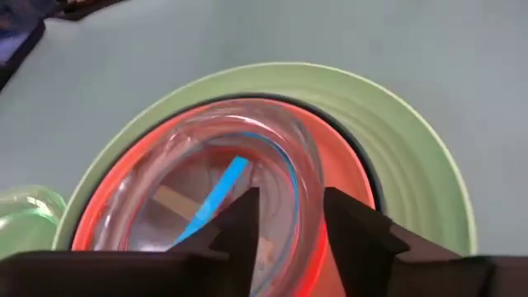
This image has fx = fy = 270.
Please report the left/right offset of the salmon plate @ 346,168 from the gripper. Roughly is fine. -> Right by 4 cm
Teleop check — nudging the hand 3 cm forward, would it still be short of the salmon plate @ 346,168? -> Yes
